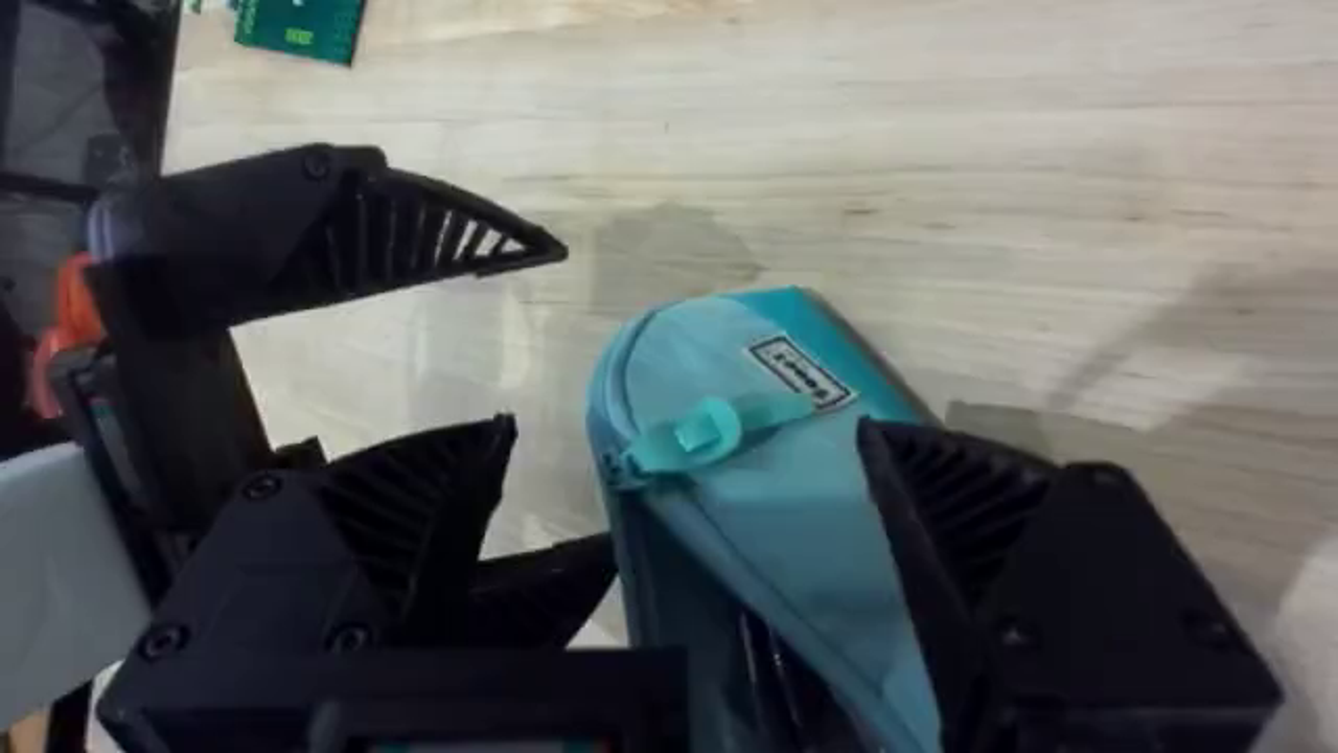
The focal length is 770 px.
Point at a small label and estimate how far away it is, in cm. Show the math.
Pixel: (778, 354)
Edge pixels: (763, 341), (840, 405)
Size in the image = sqrt((840 - 763)^2 + (405 - 341)^2) = 100 px
Physical size ≈ 3.3 cm
Depth = focal length * physical size / size in the image = 770 * 3.3 / 100 = 25.4 cm
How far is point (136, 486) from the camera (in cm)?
19.4
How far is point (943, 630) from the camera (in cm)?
12.5
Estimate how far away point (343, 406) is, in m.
0.467
